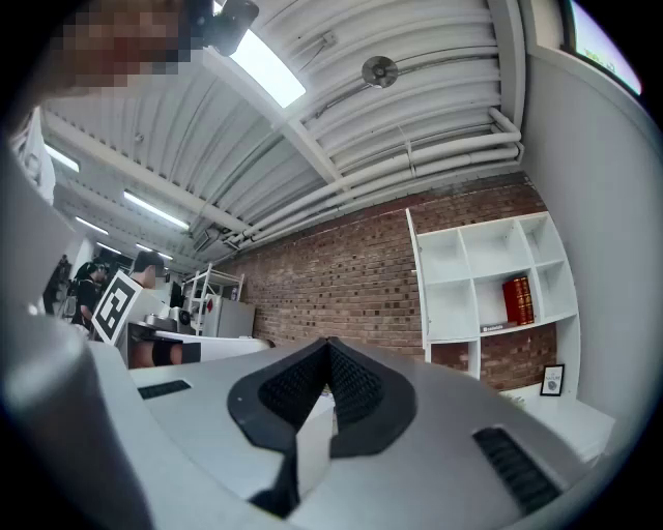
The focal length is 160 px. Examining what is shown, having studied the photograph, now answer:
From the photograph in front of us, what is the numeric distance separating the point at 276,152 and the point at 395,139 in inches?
47.13

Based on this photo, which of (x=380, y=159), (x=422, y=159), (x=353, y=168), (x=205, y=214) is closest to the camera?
(x=422, y=159)

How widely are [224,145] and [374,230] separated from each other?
1834 mm

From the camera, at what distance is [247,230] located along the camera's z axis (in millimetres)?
2139

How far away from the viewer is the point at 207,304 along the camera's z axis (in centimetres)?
171.9

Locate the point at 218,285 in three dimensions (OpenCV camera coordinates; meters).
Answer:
(-2.457, 0.479, 2.940)

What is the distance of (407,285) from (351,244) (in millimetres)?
684

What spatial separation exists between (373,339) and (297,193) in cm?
189.1

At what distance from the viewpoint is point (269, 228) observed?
6.749 ft

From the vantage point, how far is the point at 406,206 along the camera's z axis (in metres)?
1.378

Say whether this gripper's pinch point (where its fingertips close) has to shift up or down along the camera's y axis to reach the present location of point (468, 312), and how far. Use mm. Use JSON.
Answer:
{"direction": "down", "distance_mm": 247}

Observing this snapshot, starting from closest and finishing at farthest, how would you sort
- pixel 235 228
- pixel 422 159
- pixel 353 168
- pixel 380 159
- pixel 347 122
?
1. pixel 422 159
2. pixel 347 122
3. pixel 380 159
4. pixel 353 168
5. pixel 235 228

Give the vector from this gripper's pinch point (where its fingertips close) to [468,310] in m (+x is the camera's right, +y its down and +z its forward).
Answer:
(0.845, 0.234, 0.649)

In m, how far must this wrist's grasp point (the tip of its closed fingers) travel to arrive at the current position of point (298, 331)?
1.675

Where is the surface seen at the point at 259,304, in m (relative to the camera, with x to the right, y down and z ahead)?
(-1.049, 0.608, 2.118)

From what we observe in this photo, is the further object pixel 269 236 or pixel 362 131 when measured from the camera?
pixel 269 236

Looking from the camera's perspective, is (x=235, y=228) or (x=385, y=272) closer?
(x=385, y=272)

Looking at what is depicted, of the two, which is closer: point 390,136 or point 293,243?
point 390,136

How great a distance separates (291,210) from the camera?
167.2cm

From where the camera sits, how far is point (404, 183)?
4.191 ft

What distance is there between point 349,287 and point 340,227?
0.710 metres

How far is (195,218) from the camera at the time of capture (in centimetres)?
213.7

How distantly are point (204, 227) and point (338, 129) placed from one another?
3.170 meters

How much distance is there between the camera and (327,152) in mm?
1383

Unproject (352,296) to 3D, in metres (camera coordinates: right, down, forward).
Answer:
(0.191, 0.304, 1.390)

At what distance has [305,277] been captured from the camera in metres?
1.790

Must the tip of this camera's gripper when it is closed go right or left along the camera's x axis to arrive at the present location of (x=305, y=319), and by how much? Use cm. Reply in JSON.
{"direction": "left", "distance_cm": 27.5}
